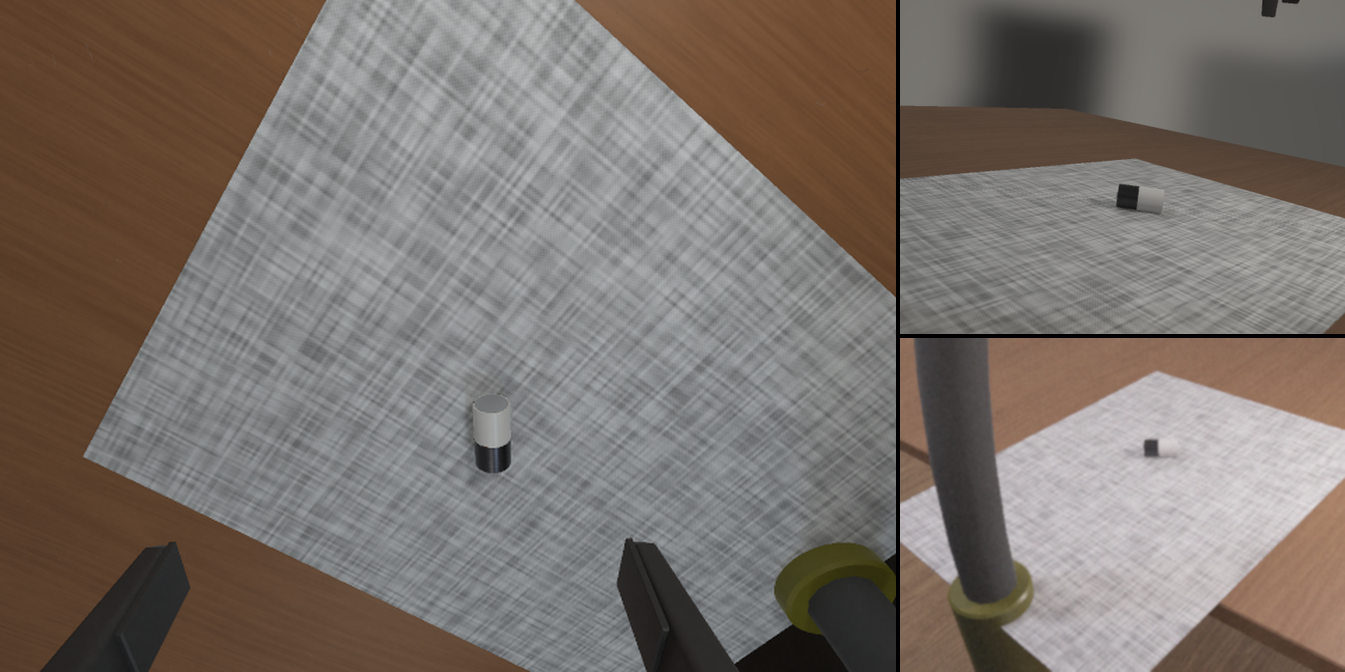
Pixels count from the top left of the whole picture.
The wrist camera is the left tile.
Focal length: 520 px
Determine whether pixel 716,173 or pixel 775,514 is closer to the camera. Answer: Pixel 716,173.
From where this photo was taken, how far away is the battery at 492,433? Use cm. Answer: 35.2 cm.
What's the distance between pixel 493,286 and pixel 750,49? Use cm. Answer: 19.1 cm.
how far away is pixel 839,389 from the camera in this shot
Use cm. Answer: 37.0 cm.
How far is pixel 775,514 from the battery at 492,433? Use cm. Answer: 25.5 cm.
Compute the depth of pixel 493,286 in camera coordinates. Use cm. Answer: 33.6 cm.
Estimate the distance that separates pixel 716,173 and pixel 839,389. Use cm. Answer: 19.1 cm.
